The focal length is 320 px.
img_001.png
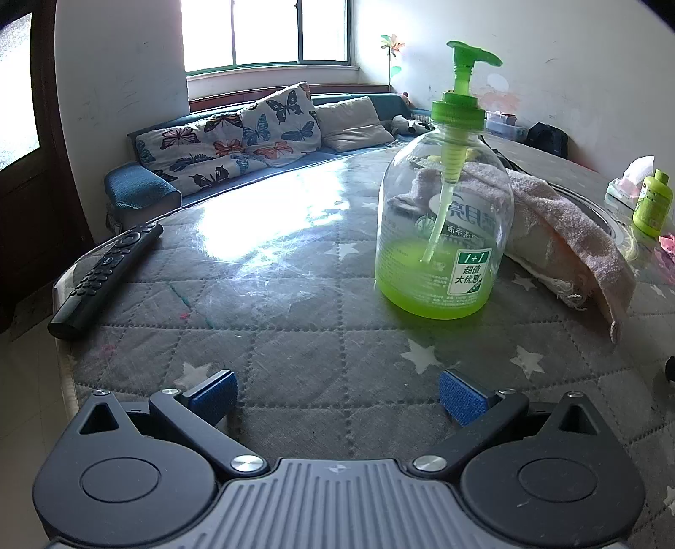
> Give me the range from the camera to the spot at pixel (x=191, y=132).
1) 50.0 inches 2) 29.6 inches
1
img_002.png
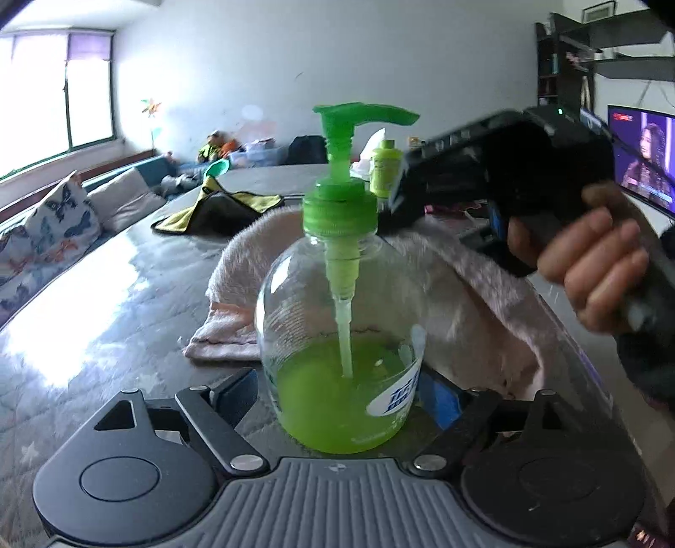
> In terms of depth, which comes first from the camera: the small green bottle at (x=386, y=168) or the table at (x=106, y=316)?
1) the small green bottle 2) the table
2
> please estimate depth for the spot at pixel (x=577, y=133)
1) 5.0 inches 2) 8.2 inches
1
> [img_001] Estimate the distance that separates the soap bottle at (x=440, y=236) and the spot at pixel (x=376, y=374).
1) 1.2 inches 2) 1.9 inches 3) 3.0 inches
3
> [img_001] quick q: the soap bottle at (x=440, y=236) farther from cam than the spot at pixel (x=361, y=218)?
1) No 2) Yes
1
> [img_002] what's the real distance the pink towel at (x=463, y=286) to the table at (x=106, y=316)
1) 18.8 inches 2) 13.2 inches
2
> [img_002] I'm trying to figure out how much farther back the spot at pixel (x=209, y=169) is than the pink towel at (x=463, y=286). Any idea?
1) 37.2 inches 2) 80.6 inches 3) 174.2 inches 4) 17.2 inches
2
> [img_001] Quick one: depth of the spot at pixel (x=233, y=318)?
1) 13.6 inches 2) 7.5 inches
2
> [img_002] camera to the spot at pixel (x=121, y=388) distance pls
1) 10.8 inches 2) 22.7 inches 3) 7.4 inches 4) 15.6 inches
3
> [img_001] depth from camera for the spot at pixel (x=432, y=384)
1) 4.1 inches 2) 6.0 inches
2
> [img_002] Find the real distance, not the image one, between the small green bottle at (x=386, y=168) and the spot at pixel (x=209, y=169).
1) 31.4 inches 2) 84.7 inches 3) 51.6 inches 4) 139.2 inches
2
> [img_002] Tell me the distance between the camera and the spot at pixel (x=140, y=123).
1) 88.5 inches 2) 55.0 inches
1
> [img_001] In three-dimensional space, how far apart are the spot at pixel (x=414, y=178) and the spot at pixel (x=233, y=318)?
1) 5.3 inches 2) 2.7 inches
1
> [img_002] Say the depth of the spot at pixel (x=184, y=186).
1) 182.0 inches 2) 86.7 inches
2
